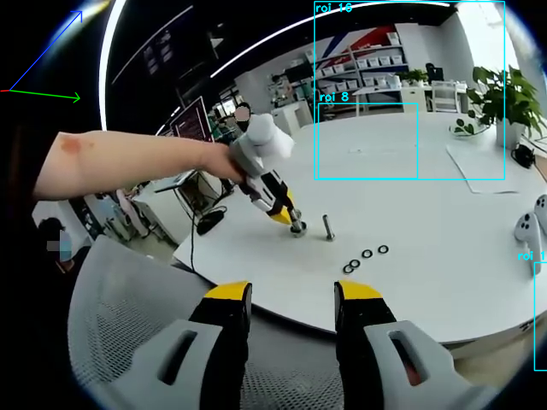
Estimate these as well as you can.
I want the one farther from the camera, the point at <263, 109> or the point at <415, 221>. the point at <263, 109>
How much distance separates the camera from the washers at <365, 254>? 28.4 cm
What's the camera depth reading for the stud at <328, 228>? 32.6 cm
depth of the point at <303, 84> 331.5 cm
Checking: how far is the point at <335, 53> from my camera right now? 366.4 cm
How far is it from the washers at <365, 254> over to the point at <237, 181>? 24.9 cm
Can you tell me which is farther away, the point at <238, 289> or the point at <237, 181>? the point at <237, 181>
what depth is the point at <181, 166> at 24.4 cm
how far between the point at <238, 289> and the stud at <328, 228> 25.5 cm
